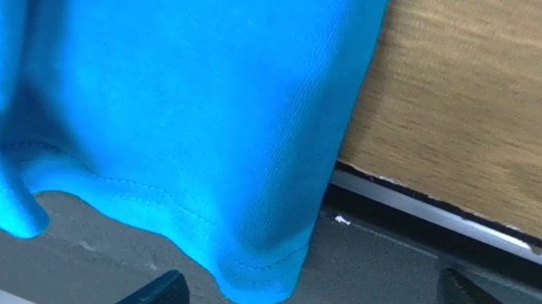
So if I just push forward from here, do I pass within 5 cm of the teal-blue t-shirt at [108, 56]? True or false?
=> false
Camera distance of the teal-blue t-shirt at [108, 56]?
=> 12.2 cm or so.
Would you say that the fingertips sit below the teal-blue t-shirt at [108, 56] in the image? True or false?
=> True.
